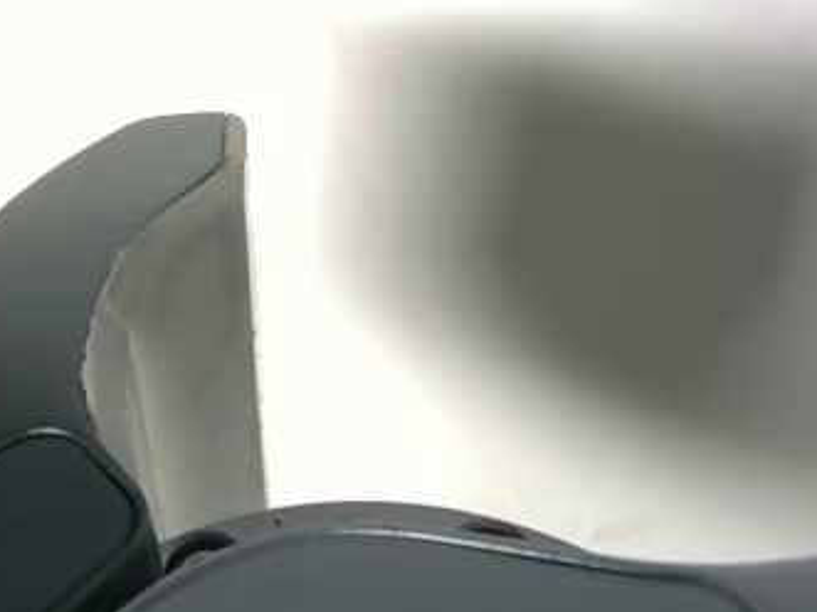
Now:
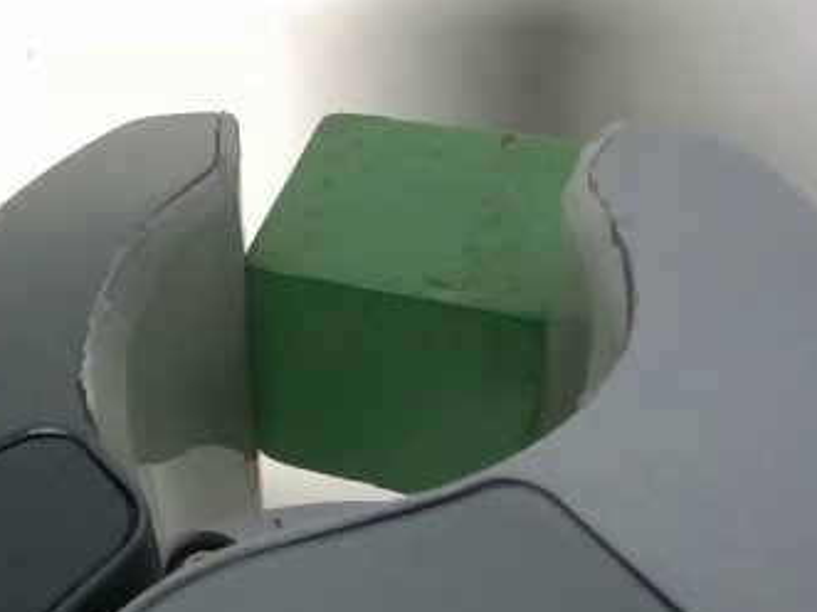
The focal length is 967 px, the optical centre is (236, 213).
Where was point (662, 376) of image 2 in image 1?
moved
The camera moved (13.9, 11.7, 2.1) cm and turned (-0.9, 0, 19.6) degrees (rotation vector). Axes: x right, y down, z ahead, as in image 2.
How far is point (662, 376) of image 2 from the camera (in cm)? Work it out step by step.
In image 1: it moved, so can't triangulate
Estimated depth ~ 6.9 cm
